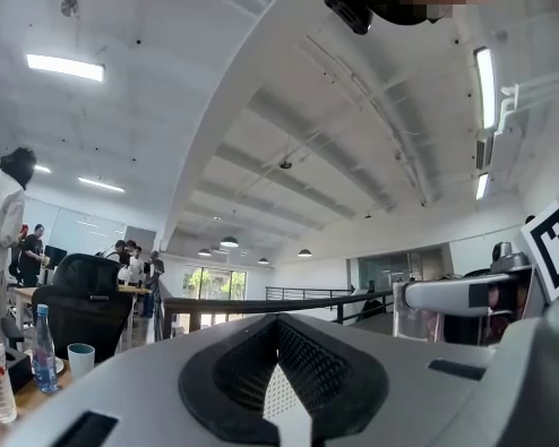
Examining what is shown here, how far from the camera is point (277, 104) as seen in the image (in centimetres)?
233.6

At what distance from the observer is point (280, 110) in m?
2.432

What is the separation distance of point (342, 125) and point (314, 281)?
5569 mm

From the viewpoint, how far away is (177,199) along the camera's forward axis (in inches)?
84.05

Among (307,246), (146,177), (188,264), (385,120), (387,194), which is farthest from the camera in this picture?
(307,246)

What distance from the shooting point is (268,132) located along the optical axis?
2.991m

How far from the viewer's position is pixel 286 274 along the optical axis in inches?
288.59

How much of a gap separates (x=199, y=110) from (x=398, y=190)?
5.162 meters

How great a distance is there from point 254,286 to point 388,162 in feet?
20.714

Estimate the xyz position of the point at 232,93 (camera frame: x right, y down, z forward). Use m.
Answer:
(-0.273, -0.774, 0.864)

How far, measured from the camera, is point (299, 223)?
6.398m

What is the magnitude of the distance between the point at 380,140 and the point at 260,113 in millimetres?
2229

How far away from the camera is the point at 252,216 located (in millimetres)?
6292

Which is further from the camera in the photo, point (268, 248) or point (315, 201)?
point (268, 248)

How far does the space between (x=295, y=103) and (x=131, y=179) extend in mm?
4833

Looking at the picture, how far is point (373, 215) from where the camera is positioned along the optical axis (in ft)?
18.628

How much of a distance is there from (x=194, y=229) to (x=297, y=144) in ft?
17.227

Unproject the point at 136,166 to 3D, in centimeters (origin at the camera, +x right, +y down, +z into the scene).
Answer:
(-365.9, -150.4, 354.2)

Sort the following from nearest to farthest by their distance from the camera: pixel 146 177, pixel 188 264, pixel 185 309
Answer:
1. pixel 185 309
2. pixel 146 177
3. pixel 188 264

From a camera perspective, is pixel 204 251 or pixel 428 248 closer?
pixel 428 248

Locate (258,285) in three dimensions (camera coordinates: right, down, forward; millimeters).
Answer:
(-882, 2627, 6895)

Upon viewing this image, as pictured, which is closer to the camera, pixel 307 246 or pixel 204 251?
pixel 204 251

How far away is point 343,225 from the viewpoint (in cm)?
636.1
